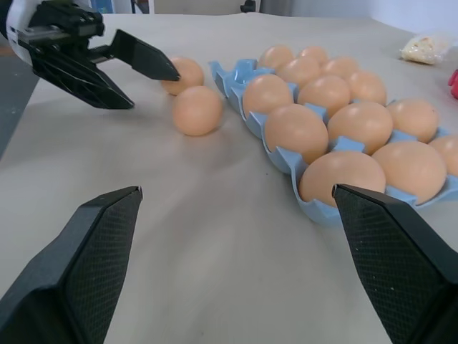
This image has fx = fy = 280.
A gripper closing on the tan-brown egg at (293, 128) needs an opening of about 4.6 cm.
